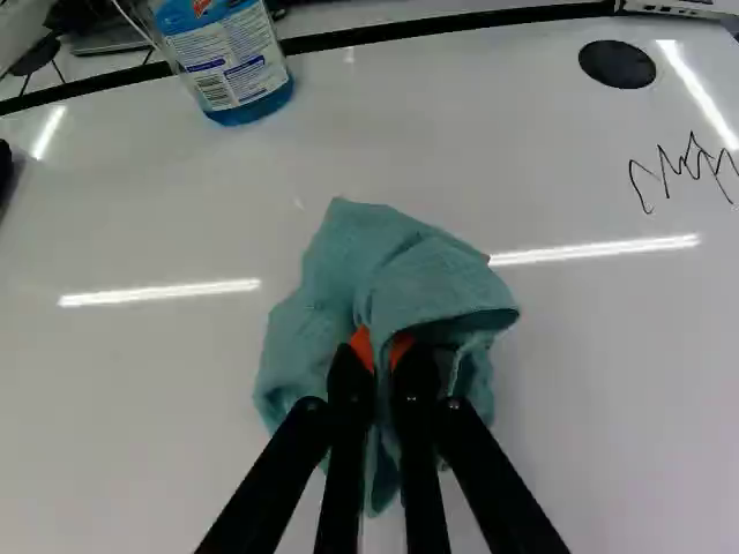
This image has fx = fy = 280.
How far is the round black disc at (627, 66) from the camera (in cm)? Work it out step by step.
Real span ≈ 9.3 cm
Edges: (578, 54), (656, 74)
Span in pixels = √((656 − 578)² + (74 − 54)²) = 81 px
Depth = focal length × real span ÷ span in pixels = 280 × 9.3 ÷ 81 = 32.1 cm
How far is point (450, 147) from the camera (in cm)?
29.2
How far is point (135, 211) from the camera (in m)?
0.29
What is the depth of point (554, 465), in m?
0.18
